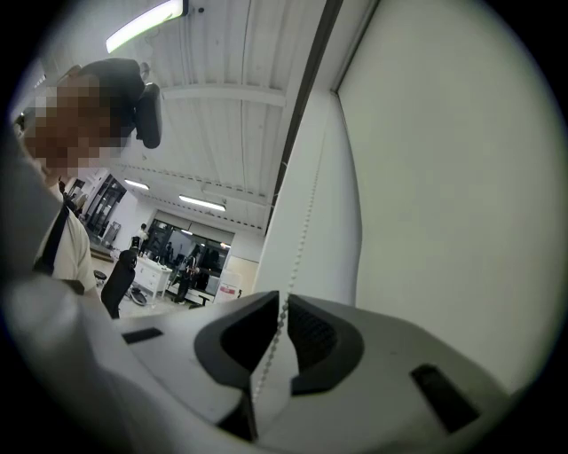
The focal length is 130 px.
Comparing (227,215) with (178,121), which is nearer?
(178,121)

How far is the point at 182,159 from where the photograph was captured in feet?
6.156

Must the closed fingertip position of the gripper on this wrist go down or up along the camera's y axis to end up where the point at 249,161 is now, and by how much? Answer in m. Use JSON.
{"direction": "up", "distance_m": 0.959}

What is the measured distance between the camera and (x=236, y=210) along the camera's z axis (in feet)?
10.644

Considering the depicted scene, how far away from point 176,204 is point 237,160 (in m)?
3.321

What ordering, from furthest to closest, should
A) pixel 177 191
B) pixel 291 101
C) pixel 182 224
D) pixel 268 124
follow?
pixel 182 224
pixel 177 191
pixel 268 124
pixel 291 101

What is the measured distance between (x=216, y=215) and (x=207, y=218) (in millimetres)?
385

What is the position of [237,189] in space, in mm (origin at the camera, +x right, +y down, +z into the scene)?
(-913, -693, 2437)

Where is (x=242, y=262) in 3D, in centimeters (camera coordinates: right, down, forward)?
(-111.8, 98.8, 337.7)

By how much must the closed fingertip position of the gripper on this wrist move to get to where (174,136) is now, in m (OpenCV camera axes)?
(-1.668, -1.394, 1.354)

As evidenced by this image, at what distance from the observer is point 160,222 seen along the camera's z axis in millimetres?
3666

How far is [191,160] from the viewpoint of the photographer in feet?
6.173

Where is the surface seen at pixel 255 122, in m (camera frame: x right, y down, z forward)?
(-0.326, -1.117, 1.231)

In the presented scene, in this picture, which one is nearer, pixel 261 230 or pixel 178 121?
pixel 178 121

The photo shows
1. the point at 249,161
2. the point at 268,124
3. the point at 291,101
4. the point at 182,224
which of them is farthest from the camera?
the point at 182,224

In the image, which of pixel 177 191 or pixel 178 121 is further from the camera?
pixel 177 191

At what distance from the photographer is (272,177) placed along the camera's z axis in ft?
5.740

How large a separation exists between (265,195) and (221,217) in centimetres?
212.8

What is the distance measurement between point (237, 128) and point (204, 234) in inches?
132.97

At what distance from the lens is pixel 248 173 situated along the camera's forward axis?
1996 mm

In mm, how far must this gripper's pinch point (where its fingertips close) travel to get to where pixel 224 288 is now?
1607

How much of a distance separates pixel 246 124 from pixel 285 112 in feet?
1.872

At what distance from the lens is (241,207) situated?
3.038 meters

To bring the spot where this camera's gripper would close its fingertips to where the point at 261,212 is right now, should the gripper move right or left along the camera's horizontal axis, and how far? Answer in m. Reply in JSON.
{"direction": "left", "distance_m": 0.549}

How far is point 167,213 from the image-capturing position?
376.1 centimetres

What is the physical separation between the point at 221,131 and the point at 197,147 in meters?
0.580

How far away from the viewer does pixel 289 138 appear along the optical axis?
1.184 m
